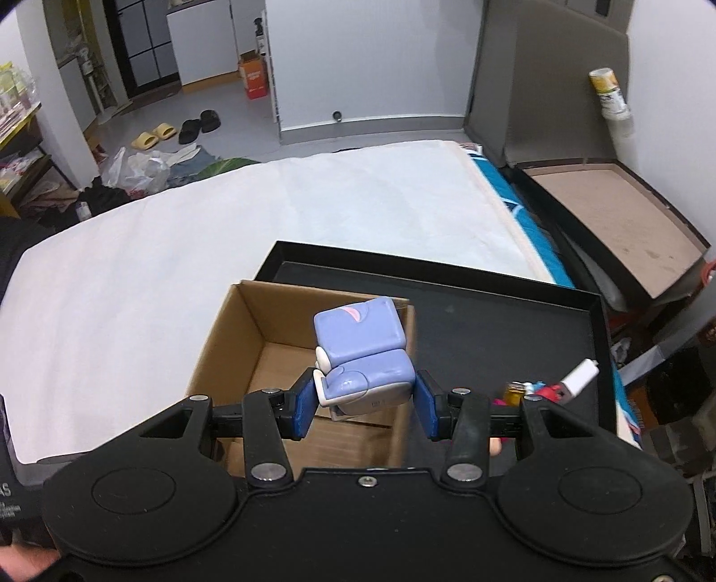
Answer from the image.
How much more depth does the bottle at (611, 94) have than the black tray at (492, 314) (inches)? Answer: By about 5.4 inches.
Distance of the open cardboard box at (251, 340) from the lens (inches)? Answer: 11.9 inches, roughly.
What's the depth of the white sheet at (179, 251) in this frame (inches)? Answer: 16.7 inches, roughly.
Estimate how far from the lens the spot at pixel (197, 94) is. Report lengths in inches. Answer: About 74.1 inches from the camera.
